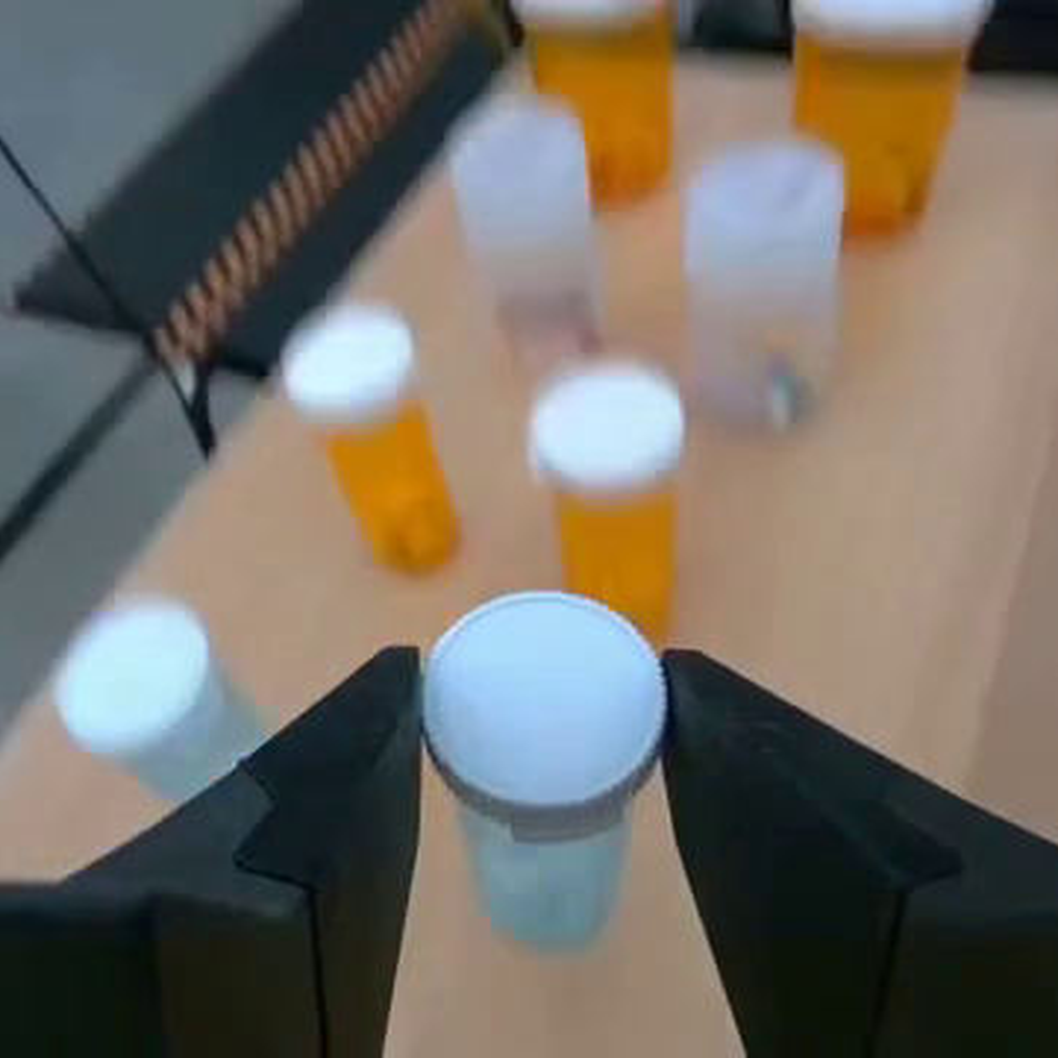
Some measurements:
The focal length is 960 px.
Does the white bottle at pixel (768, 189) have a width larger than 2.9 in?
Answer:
no
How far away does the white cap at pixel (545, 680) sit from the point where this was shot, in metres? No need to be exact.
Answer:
0.10 m
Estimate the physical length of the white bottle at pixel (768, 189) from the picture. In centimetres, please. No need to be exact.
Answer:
6 cm
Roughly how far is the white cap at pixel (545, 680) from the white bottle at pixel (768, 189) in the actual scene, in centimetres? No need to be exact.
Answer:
14 cm
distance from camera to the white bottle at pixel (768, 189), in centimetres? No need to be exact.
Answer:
19 cm
